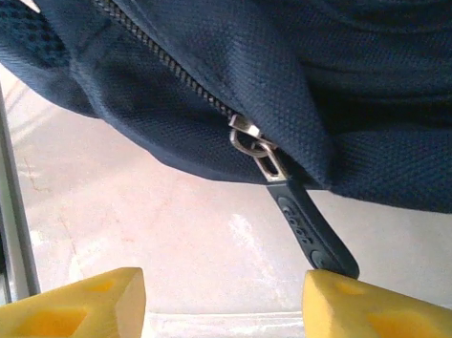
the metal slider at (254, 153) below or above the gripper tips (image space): above
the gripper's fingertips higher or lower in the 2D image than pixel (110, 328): higher
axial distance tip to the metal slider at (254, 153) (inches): 0.4
